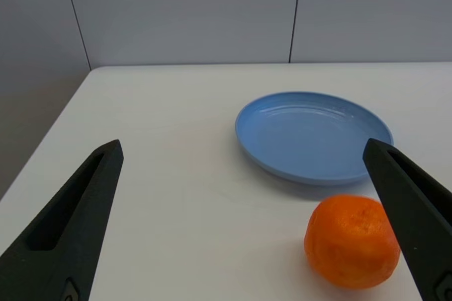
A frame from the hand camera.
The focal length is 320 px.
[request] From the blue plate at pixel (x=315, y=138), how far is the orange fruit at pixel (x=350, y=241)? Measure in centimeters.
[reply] 21.3 centimetres
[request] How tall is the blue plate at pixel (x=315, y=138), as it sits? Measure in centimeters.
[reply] 2.8 centimetres
